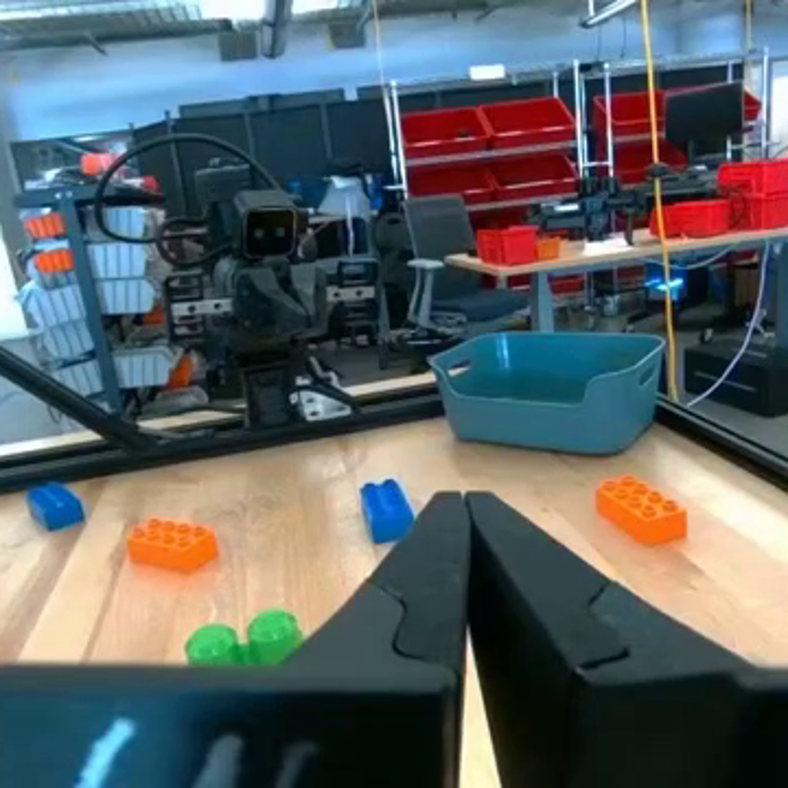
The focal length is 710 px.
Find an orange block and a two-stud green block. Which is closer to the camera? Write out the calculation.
Orange block: at (640, 511), depth ≈ 47.8 cm
Two-stud green block: at (274, 635), depth ≈ 36.4 cm
Comparison: 36.4 < 47.8
Closer to the camera: two-stud green block
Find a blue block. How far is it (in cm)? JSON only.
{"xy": [386, 511], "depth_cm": 51.9}
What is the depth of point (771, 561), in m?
0.431
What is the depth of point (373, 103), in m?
4.362
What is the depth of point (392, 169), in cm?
433.3
